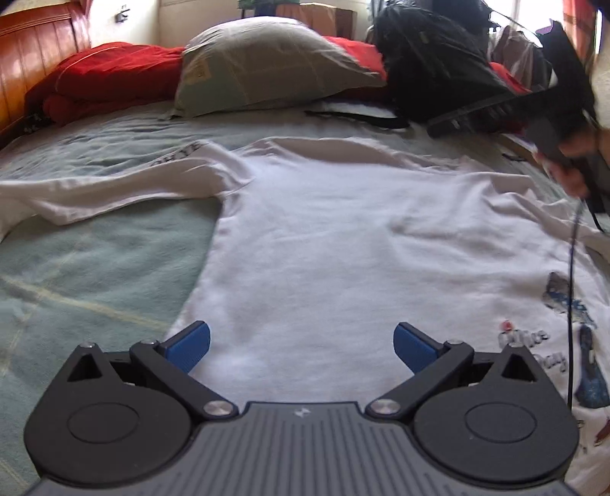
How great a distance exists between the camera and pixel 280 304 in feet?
0.584

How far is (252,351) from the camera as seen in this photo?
0.152 m

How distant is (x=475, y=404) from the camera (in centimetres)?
5.5

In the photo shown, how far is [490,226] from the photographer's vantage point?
25.8 cm

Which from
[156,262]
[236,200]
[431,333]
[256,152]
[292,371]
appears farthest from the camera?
[256,152]

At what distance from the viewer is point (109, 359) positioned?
0.255ft

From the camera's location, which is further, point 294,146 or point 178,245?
point 294,146

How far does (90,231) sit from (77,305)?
0.092 m

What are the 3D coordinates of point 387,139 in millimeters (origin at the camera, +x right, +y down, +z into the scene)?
(142, -196, 428)

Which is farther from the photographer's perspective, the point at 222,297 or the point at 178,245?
the point at 178,245

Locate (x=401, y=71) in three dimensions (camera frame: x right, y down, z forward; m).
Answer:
(0.214, -0.402, 0.490)

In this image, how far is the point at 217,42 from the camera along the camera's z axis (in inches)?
20.13

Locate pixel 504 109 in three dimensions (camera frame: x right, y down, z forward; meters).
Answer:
(0.483, -0.353, 0.478)

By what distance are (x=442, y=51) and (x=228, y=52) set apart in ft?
1.520

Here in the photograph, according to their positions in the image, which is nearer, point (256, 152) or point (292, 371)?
point (292, 371)

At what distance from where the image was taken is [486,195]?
1.009 ft

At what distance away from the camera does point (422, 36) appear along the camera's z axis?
44.3 cm

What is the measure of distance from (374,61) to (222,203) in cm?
60.5

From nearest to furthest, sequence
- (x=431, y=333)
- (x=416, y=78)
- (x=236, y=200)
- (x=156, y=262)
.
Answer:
(x=431, y=333)
(x=156, y=262)
(x=236, y=200)
(x=416, y=78)

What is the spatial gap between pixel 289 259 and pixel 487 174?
0.327 metres

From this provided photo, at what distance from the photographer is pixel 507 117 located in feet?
1.663

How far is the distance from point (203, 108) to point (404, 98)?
0.424m

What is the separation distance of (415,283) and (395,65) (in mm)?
549
